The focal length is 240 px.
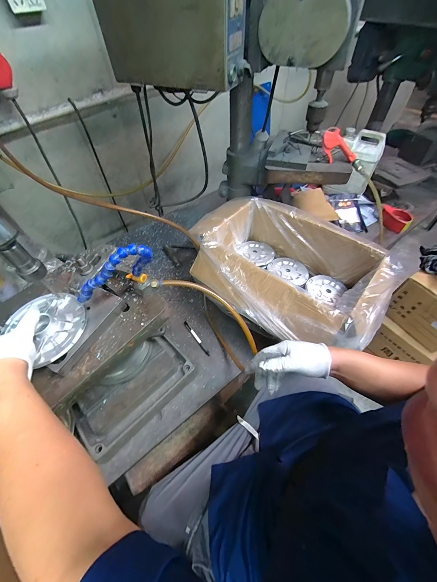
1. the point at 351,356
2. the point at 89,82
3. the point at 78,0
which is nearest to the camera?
the point at 351,356

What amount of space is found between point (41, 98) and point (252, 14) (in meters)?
0.687

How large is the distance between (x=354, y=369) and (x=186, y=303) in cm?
55.0

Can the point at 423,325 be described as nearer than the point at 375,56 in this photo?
Yes

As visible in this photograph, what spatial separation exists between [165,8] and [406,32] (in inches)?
38.65

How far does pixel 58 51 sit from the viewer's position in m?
0.723

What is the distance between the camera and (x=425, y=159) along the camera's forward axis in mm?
1381

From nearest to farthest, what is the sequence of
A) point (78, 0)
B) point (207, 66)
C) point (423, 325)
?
1. point (207, 66)
2. point (78, 0)
3. point (423, 325)

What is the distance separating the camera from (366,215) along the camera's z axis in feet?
3.398

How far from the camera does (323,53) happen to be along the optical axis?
54.8cm

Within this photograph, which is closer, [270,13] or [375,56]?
[270,13]

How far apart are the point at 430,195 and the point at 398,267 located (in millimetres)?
1224

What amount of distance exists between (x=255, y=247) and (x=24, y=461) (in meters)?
0.799

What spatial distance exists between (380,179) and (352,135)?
446mm

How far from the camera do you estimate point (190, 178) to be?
4.536 feet

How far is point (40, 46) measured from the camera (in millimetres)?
701

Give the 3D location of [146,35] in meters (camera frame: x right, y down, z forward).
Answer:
(-0.150, -0.533, 0.500)

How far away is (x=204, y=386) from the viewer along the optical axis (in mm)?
669

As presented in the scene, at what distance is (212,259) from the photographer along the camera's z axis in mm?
683

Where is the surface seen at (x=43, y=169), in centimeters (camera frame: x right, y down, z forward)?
(-62.9, -43.9, 86.4)

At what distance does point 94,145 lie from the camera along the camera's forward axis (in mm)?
927

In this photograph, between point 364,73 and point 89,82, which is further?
point 364,73

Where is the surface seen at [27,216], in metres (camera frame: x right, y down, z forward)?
(-0.828, -0.324, 1.040)
